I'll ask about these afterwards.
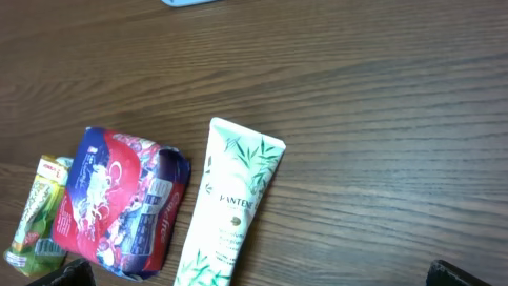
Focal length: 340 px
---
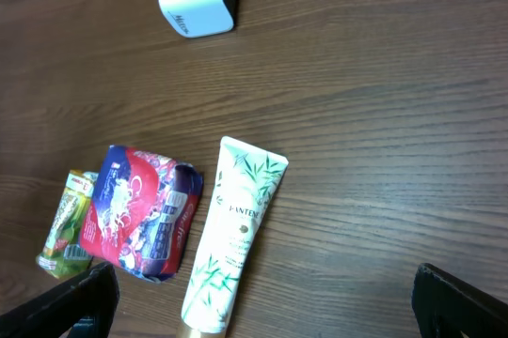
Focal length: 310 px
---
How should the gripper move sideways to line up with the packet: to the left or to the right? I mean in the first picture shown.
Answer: left
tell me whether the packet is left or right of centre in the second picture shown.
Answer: left
